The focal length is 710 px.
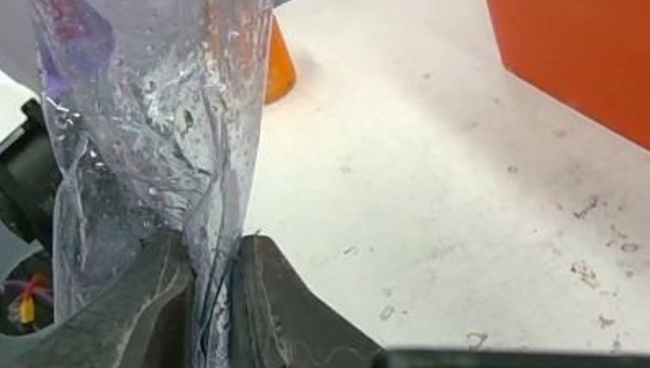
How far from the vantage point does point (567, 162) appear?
527 mm

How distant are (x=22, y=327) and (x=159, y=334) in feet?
1.72

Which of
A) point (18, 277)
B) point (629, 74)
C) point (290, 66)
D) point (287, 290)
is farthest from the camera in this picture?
point (290, 66)

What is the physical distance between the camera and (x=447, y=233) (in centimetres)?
51.2

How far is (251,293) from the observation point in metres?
0.11

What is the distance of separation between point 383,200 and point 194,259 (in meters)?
0.43

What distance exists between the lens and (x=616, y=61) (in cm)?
48.3

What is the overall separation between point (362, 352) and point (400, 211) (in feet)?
1.49

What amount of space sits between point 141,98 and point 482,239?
0.41m

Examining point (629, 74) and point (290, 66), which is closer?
point (629, 74)

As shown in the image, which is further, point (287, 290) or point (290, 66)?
point (290, 66)

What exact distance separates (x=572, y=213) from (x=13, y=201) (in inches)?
14.97

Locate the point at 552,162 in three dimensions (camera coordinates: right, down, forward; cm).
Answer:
(15.9, -1.6, 53.0)

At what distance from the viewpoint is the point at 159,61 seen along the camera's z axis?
0.12 m

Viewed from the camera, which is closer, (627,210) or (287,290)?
(287,290)

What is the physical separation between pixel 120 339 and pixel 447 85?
0.56 m

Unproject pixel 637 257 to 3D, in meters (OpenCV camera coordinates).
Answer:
(0.187, 0.044, 0.461)

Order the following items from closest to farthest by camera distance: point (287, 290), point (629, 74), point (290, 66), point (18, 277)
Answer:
1. point (287, 290)
2. point (629, 74)
3. point (18, 277)
4. point (290, 66)

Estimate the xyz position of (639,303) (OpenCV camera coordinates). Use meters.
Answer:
(0.179, 0.069, 0.441)

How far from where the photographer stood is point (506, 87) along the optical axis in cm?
59.7

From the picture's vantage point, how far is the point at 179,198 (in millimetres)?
132

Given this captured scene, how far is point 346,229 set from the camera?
54.1cm

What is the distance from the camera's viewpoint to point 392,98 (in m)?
0.63
